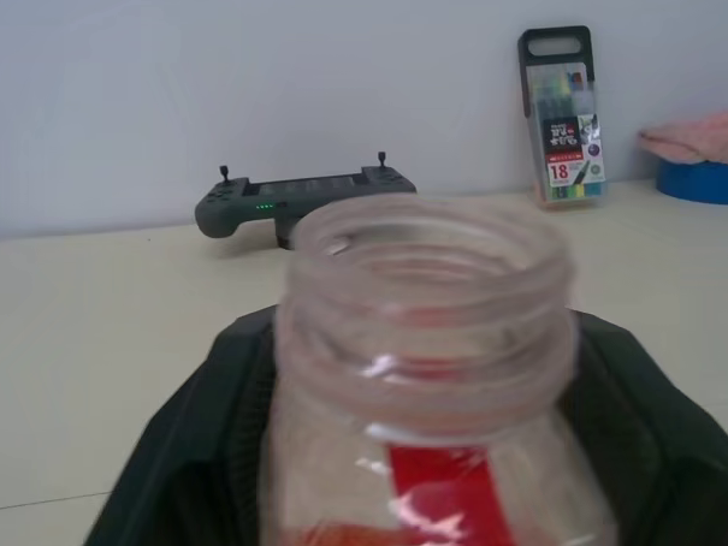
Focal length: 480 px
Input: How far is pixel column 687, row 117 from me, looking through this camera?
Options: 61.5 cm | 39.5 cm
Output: 61.5 cm
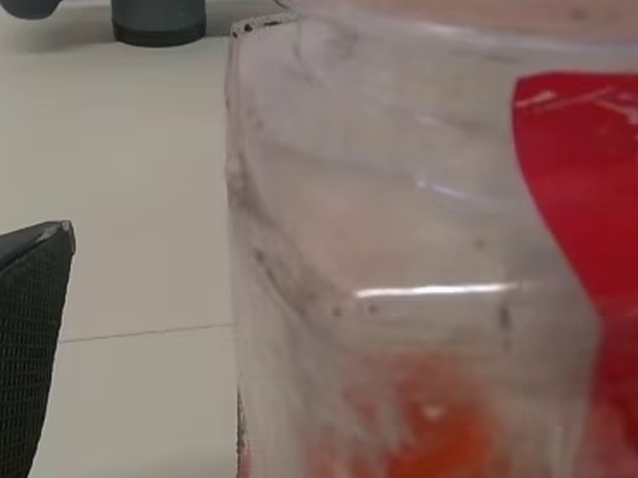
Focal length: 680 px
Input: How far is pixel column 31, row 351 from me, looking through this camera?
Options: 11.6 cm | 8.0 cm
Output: 8.0 cm
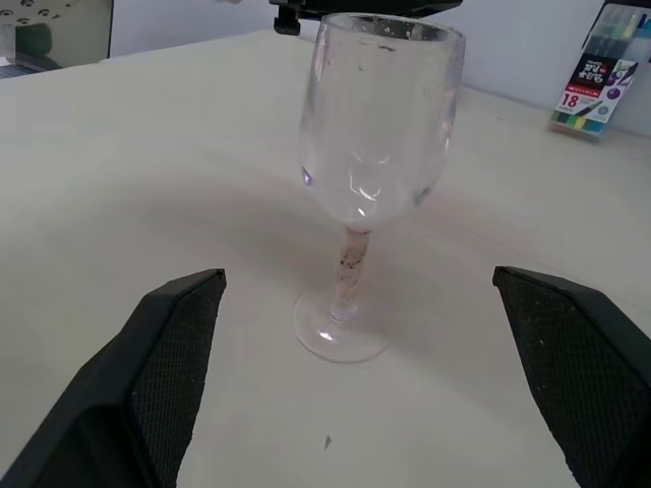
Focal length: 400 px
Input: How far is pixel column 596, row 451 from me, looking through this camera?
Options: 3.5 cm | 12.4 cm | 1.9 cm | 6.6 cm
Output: 6.6 cm
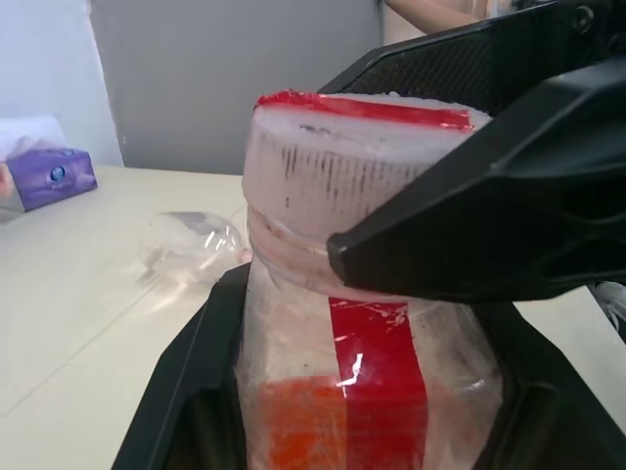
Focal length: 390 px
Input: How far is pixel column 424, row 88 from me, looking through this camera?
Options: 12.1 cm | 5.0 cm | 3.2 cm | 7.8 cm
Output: 7.8 cm
